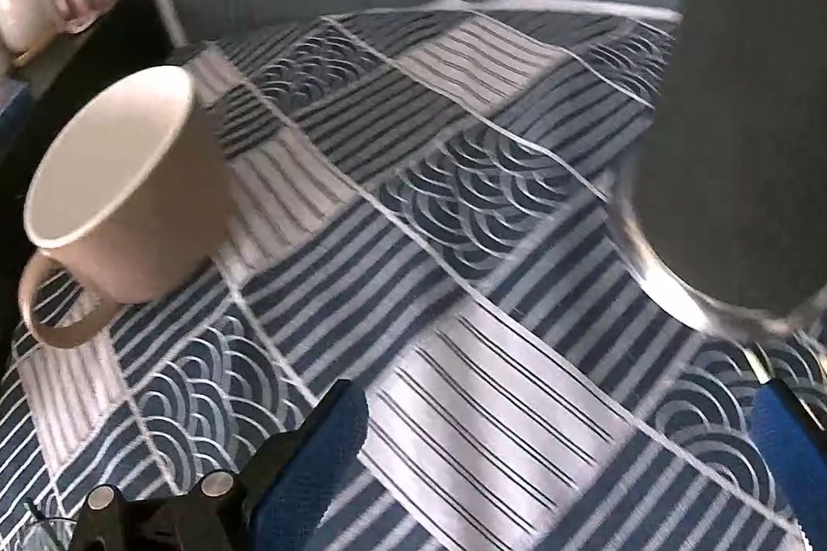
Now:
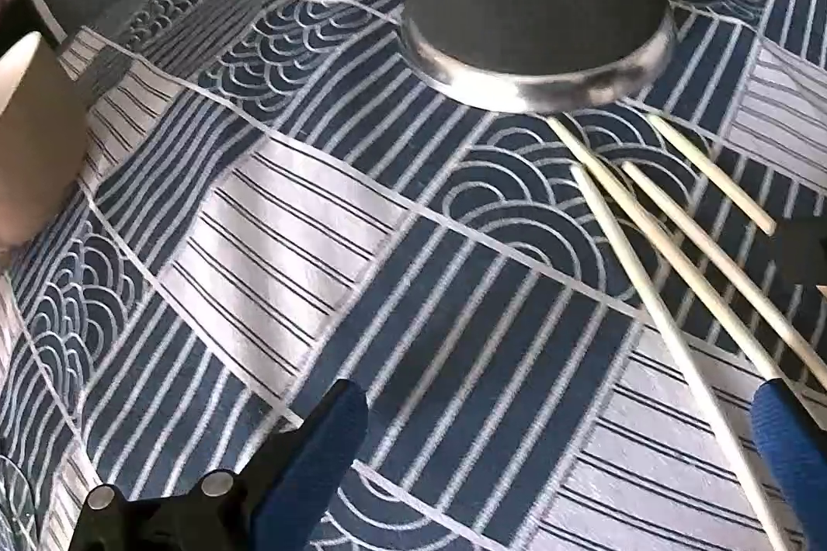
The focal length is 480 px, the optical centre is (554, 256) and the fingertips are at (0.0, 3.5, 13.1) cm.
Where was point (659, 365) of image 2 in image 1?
out of view
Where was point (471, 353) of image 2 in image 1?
out of view
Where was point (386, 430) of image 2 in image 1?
out of view
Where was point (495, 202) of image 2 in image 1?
[699, 424]
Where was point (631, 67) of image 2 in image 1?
[814, 304]
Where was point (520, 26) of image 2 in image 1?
[760, 268]
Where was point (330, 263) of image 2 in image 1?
[550, 459]
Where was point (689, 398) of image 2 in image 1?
out of view
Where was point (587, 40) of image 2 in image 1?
[806, 286]
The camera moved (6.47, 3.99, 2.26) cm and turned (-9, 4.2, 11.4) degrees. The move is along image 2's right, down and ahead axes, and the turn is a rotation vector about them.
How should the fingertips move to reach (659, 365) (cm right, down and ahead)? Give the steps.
In image 1: out of view, so can't triangulate
Depth by eye: about 12.2 cm
Right of the camera: about 2.8 cm
Down from the camera: about 2.9 cm
From the fingertips = (right, down, depth) - fingertips = (2.8, 2.9, 12.2) - (0.0, 3.5, 13.1) = (2.8, -0.6, -0.9) cm
Between the fingers? maybe
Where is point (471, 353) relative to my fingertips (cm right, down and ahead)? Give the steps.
In image 1: out of view, so can't triangulate
Depth by eye: about 12.1 cm
Right of the camera = (x - centre x) * depth / focal length = (471 - 554) * 12.1 / 480 = -2.1 cm
Down from the camera = (y - centre y) * depth / focal length = (353 - 256) * 12.1 / 480 = 2.4 cm
From the fingertips = (right, down, depth) - fingertips = (-2.1, 2.4, 12.1) - (0.0, 3.5, 13.1) = (-2.1, -1.1, -1.0) cm
Between the fingers? maybe
